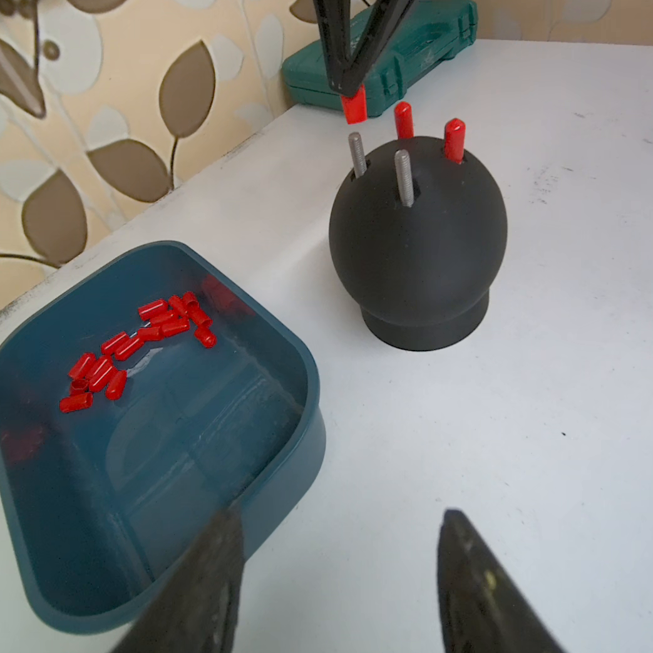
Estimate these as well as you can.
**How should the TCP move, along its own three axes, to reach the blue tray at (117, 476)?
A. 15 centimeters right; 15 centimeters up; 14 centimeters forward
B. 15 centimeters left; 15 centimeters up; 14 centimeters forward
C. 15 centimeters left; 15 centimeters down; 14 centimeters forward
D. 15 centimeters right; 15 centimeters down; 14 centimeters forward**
C

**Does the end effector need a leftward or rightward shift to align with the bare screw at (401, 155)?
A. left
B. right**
B

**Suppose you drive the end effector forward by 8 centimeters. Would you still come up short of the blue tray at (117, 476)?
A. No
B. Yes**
B

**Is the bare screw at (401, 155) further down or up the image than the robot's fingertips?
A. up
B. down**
A

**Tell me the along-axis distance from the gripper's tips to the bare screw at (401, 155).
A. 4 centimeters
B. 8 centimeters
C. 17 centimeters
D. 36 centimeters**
C

